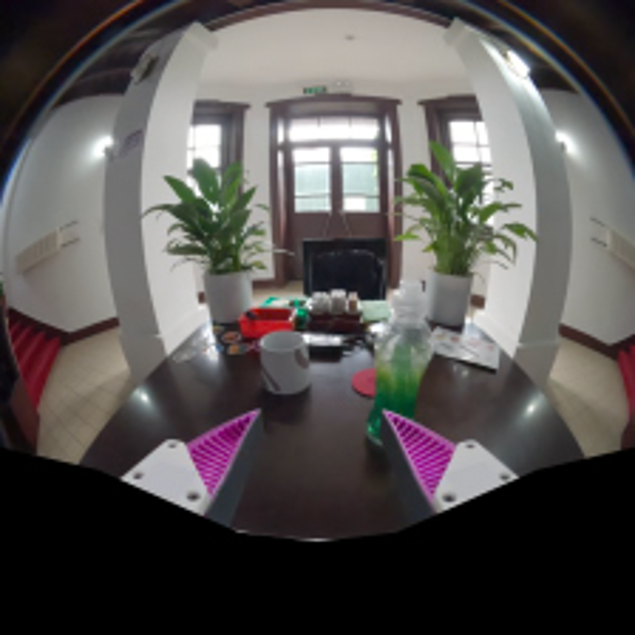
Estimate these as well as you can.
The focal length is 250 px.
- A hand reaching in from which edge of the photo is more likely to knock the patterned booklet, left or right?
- Right
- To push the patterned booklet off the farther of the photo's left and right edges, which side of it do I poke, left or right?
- Right
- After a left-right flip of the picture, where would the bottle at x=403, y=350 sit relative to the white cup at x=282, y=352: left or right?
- Left
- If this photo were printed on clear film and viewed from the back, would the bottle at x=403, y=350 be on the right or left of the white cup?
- Left
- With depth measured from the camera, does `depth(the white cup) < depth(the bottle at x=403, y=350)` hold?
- No
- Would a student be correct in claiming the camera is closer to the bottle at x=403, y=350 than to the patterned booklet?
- Yes
